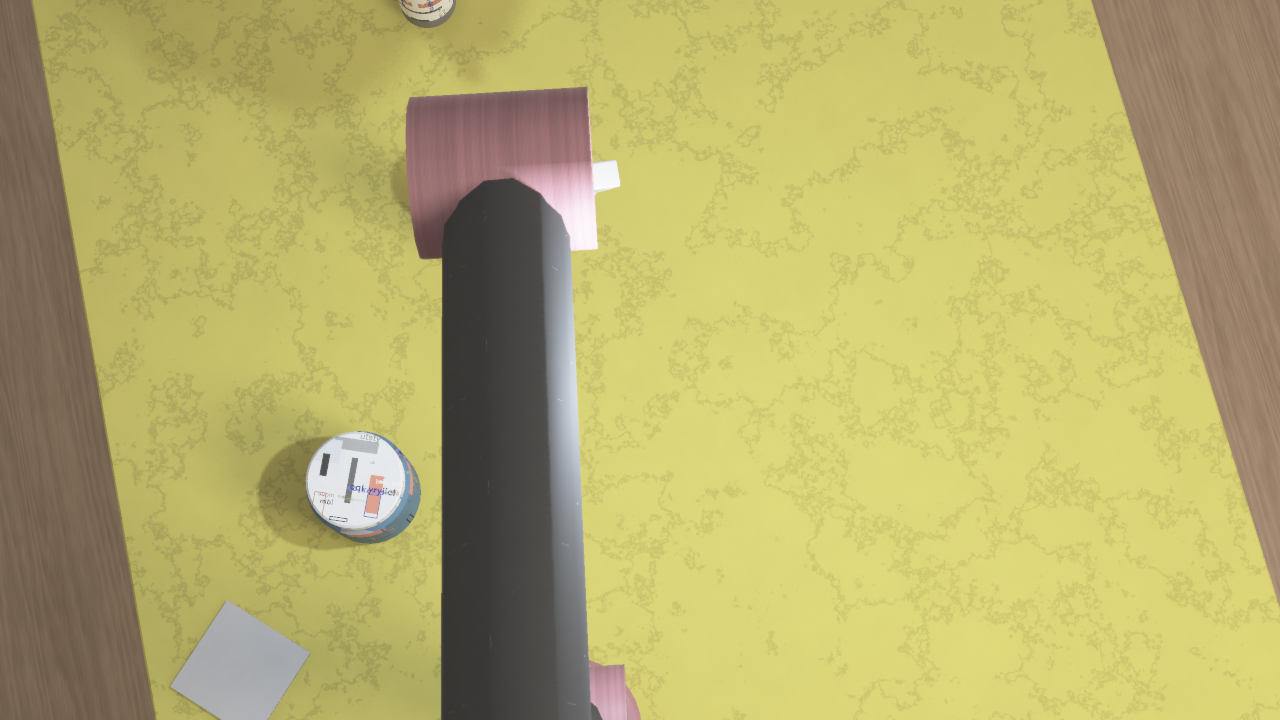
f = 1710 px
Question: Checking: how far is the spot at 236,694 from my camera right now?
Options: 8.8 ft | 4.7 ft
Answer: 4.7 ft

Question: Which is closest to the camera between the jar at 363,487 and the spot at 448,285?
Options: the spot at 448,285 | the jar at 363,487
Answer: the spot at 448,285

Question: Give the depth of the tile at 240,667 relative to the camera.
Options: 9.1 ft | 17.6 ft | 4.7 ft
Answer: 4.7 ft

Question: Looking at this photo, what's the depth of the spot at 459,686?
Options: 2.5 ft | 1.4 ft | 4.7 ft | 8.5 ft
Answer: 2.5 ft

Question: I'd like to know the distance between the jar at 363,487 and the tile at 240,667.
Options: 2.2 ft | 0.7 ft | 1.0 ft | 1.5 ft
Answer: 0.7 ft

